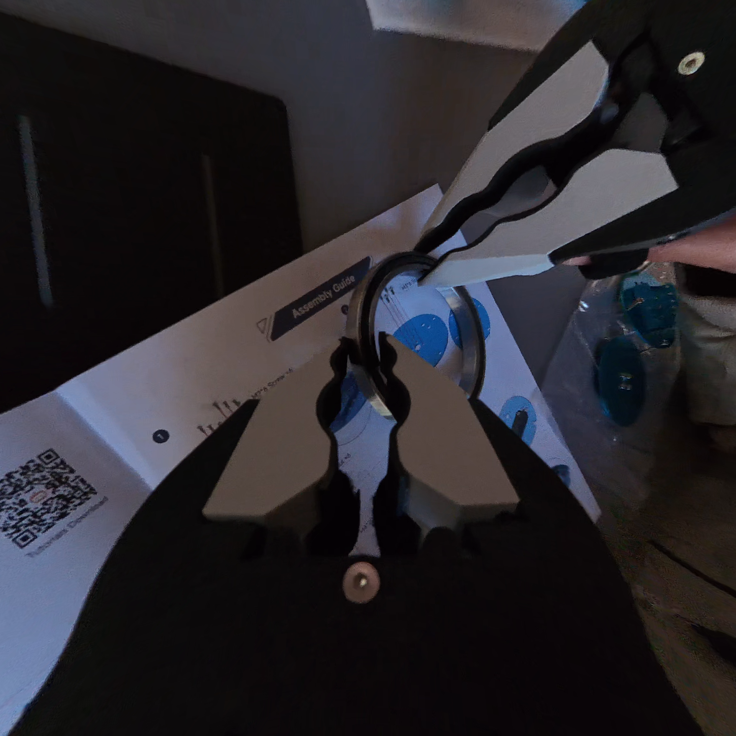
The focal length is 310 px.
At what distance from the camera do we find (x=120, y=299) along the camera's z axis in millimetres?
116

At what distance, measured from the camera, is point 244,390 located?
134 mm

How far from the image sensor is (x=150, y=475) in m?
0.12

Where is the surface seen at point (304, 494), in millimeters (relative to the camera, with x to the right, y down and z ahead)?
(-14, 28, 67)

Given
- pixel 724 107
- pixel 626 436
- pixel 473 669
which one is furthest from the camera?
pixel 626 436

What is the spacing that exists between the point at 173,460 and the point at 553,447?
0.25 metres

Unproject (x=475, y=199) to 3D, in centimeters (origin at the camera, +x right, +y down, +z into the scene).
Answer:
(5.1, -7.9, 14.6)

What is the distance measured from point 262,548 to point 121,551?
0.083ft

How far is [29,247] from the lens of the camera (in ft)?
0.34

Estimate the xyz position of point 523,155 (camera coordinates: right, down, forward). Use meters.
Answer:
(0.066, -0.090, 0.131)

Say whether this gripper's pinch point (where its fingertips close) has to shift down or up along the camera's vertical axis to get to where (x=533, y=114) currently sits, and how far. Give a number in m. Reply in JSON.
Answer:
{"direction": "up", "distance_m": 0.089}

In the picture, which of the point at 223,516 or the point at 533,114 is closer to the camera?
the point at 223,516

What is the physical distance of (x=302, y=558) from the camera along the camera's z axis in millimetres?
53

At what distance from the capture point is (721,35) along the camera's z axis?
0.303ft

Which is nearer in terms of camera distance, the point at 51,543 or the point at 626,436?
the point at 51,543

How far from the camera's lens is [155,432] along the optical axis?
0.12m

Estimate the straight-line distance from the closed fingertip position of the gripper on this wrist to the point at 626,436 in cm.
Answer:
28.2

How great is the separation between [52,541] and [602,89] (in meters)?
0.25

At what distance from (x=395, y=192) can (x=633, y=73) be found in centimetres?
10.4

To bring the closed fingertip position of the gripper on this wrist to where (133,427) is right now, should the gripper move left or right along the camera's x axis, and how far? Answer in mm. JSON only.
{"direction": "left", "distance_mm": 87}

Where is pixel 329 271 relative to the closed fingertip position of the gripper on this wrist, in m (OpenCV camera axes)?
(-0.019, -0.034, 0.003)

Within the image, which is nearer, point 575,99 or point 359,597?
point 359,597

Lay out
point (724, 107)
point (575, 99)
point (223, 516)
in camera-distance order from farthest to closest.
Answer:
point (575, 99) > point (724, 107) > point (223, 516)

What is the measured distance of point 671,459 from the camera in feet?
1.06

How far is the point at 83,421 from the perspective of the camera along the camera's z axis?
0.11 meters

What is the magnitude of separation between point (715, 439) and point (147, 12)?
23.48 inches

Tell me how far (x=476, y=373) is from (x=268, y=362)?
4.67 inches
